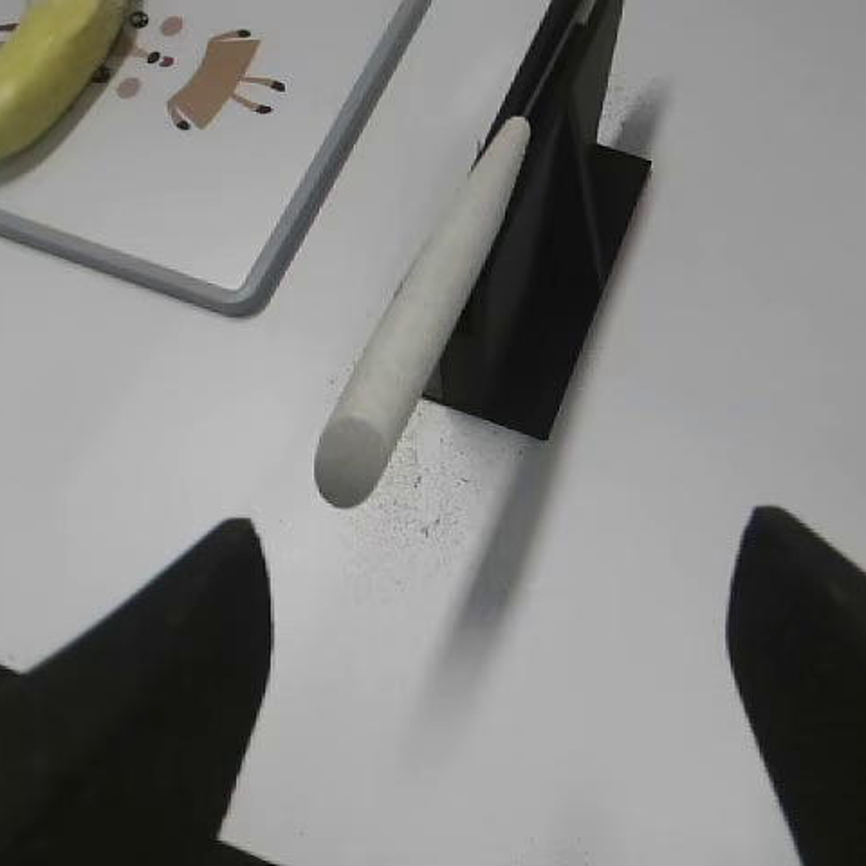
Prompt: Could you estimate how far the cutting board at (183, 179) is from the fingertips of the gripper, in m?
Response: 0.360

